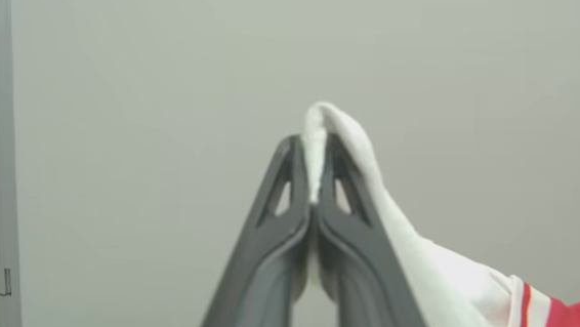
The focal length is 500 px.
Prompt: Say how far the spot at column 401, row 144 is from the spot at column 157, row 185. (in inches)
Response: approx. 12.1 inches

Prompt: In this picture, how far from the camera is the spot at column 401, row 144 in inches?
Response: approx. 24.5 inches

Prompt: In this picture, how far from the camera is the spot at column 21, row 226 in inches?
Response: approx. 24.9 inches

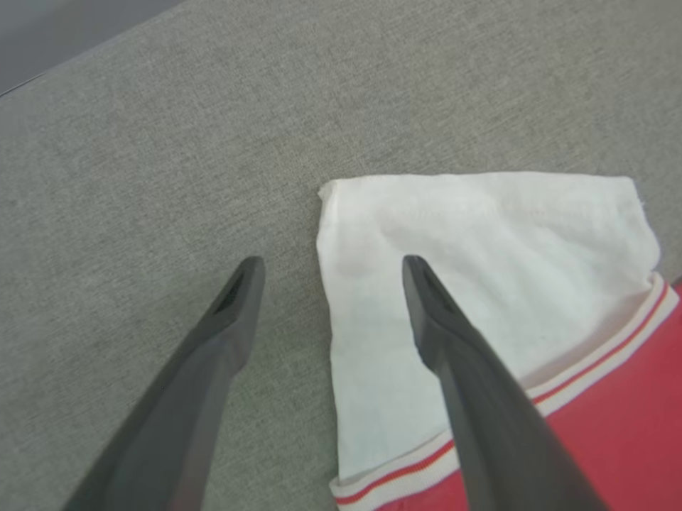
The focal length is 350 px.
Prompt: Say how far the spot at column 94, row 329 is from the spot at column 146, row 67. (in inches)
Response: approx. 4.5 inches

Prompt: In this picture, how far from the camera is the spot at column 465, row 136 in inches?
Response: approx. 5.9 inches

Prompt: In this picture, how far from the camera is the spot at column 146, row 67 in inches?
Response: approx. 5.6 inches

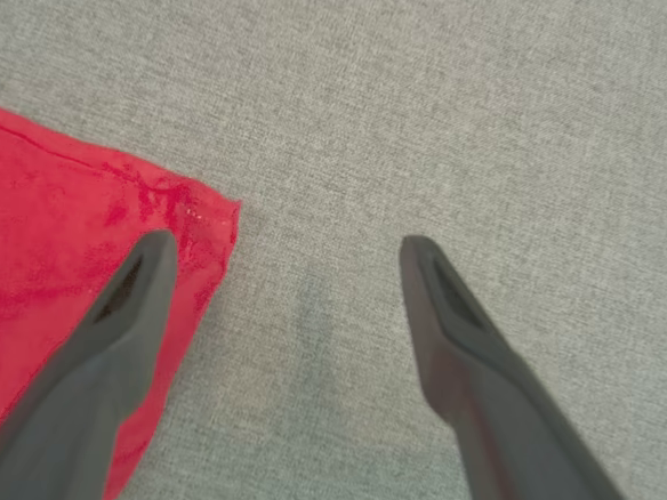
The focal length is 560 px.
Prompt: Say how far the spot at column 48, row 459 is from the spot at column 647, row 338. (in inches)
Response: approx. 8.5 inches

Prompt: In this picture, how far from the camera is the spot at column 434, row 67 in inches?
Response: approx. 8.1 inches

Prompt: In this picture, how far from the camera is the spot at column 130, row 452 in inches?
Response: approx. 6.6 inches

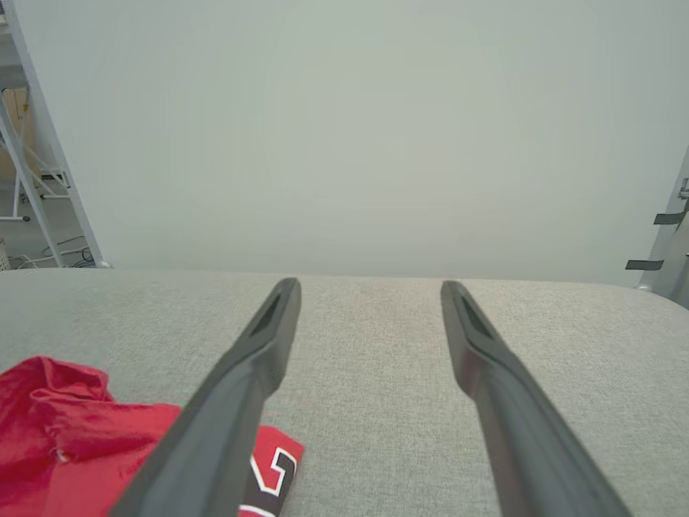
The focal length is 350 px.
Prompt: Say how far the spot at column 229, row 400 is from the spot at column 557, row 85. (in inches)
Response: approx. 26.0 inches

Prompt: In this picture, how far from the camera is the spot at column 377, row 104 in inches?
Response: approx. 23.3 inches

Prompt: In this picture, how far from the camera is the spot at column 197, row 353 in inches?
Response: approx. 13.4 inches

